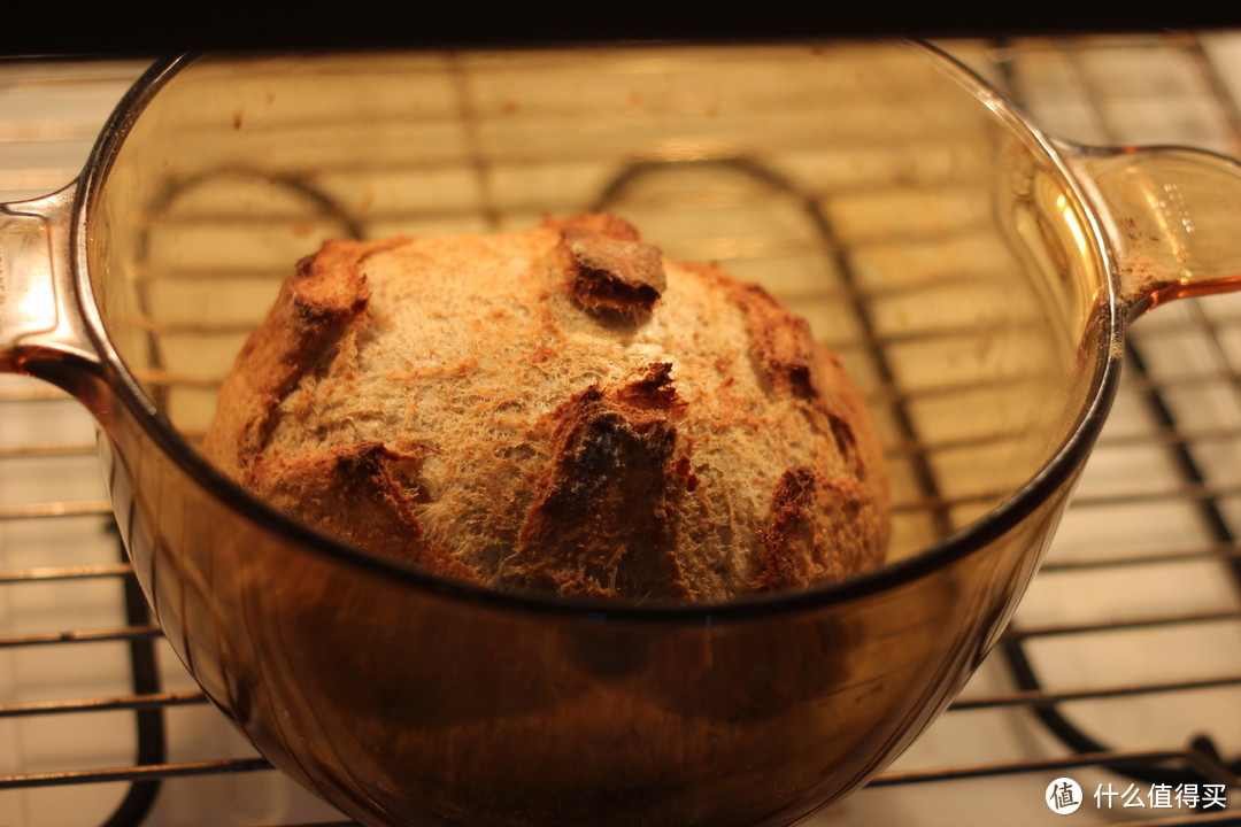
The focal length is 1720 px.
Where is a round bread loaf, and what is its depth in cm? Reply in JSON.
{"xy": [557, 418], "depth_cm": 38.8}
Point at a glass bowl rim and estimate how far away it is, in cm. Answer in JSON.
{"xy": [569, 604], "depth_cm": 31.2}
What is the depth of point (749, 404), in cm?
41.2
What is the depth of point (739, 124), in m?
0.53
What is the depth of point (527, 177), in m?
0.55
